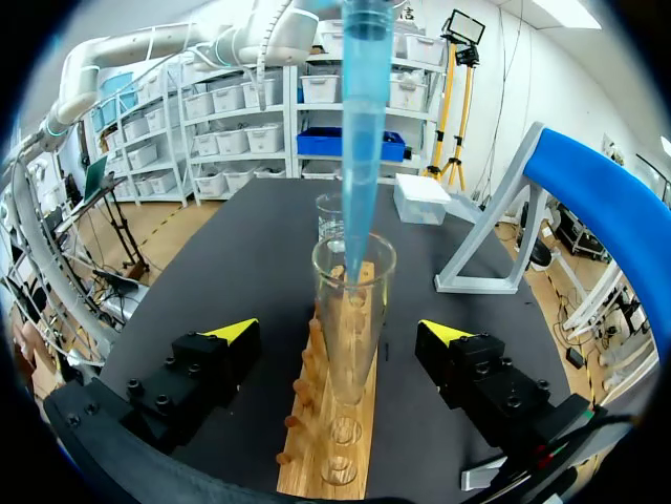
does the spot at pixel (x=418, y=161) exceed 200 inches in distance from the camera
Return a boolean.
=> false
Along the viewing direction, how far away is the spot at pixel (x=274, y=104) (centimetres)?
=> 154.7 centimetres
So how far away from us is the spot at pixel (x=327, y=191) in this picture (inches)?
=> 22.6 inches
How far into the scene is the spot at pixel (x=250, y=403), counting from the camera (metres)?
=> 0.174 metres
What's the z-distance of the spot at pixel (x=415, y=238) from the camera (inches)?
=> 16.3 inches
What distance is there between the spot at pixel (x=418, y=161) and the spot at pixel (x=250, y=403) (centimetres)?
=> 187.4 centimetres
